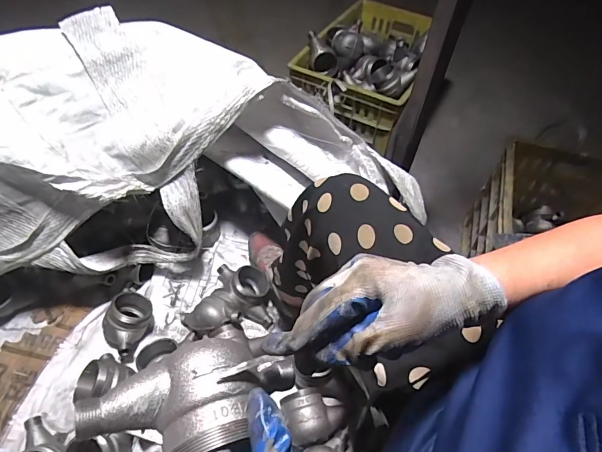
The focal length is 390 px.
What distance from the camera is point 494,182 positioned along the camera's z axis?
99.3 centimetres

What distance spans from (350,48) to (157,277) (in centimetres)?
82.8

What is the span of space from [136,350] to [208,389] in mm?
596

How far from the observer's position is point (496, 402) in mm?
243

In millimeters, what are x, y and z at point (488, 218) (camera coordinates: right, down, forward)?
(452, -18, 947)

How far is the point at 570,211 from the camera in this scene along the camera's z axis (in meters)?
1.013

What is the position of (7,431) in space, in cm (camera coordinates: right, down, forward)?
(-50.7, 35.5, 67.8)

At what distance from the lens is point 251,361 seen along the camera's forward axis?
285 millimetres

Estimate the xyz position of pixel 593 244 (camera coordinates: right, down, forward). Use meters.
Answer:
(0.236, 0.015, 0.317)

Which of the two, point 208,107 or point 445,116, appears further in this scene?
point 445,116

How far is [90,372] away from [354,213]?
0.544m

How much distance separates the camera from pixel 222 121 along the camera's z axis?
0.722 metres

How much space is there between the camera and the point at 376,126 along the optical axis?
3.694ft

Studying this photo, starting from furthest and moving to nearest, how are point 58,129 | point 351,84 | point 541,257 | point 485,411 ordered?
point 351,84 > point 58,129 > point 541,257 > point 485,411

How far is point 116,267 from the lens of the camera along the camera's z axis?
31.16 inches

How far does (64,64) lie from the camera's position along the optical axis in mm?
674

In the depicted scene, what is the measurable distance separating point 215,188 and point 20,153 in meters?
0.399

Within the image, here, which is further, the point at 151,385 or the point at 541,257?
the point at 541,257

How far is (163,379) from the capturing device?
0.904ft

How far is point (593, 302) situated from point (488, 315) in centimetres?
6.5

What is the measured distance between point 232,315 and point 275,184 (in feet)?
0.893

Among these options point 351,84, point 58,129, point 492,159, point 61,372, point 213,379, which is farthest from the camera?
point 492,159

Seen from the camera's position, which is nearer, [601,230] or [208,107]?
[601,230]
